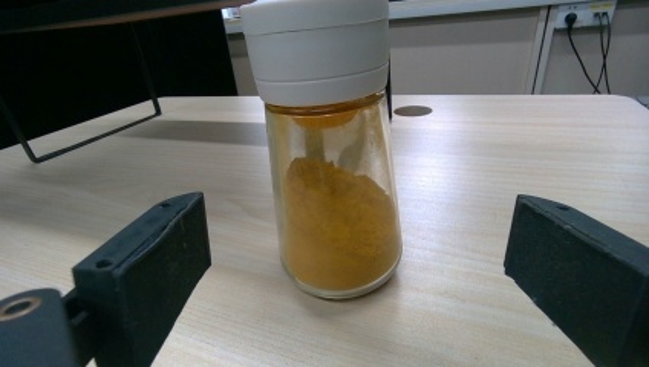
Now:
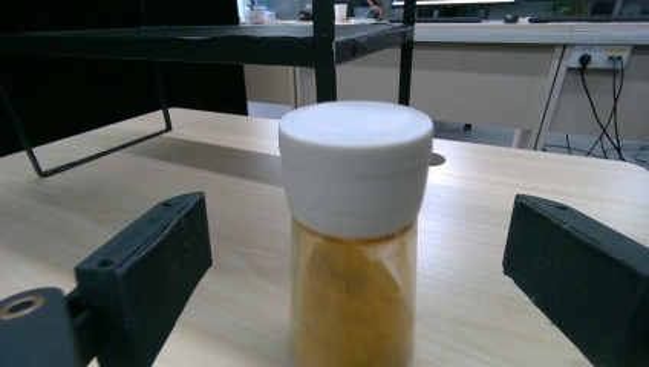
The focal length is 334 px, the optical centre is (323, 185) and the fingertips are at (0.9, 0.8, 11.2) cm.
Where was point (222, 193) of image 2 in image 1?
[214, 157]
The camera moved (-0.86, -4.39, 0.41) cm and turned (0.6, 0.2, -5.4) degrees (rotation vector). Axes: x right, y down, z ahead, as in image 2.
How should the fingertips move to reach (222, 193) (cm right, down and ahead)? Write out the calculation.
In image 1: (214, 157)
Lens distortion: small
Corrected for the turn = (214, 157) rotated by (-0.6, -0.2, 5.4) degrees = (216, 150)
Disparity in y = 150 − 193 = -43 px
Pixels from centre = 150 − 185 = -35 px
Depth = (focal length × move down − pixels from centre × move ahead) ÷ disparity = (334 × (-4.39) − (-35) × 0.41) ÷ (-43) = (-1466.26 − (-14.35)) ÷ (-43) = -1451.91 ÷ (-43) = 33.8 cm
Right of the camera = (x − centre x) × depth ÷ focal length = (222 − 323) × 33.8 ÷ 334 = -10.2 cm
Down from the camera = (y − centre y) × depth ÷ focal length = (193 − 185) × 33.8 ÷ 334 = 0.8 cm
From the fingertips = (right, down, depth) − fingertips = (-10.2, 0.8, 33.8) − (0.9, 0.8, 11.2) = (-11.1, 0.0, 22.6) cm
Between the fingers? no
